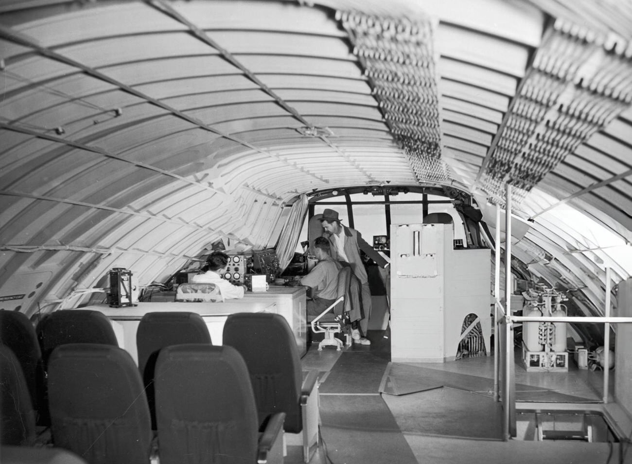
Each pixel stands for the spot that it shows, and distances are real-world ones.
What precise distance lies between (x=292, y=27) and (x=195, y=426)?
167cm

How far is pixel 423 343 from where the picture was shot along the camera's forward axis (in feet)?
21.1

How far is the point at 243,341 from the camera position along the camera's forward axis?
10.8 ft

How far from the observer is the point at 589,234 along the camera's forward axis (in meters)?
4.15

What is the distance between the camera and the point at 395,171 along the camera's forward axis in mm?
6469

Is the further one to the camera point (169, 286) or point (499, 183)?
point (169, 286)

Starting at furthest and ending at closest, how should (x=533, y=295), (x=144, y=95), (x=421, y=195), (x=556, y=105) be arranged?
1. (x=421, y=195)
2. (x=533, y=295)
3. (x=144, y=95)
4. (x=556, y=105)

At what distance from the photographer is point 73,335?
3350mm

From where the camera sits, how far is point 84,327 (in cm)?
332

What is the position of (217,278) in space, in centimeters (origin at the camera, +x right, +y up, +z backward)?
(-98, -47, -562)

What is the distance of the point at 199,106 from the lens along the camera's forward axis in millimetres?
3320

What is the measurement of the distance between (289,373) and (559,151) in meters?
1.92

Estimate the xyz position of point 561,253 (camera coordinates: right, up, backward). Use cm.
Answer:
(240, -21, -551)

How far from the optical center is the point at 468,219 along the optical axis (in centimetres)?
850

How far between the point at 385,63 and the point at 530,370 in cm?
454

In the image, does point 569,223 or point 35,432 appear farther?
point 569,223

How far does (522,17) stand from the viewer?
1.83m

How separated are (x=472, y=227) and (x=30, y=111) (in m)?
6.92

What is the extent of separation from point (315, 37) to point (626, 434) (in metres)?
3.66

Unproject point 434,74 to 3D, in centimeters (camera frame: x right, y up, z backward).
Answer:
(52, 69, -247)

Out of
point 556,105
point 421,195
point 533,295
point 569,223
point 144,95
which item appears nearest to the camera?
point 556,105

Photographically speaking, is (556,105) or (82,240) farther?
(82,240)

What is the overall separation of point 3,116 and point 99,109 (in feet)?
1.52
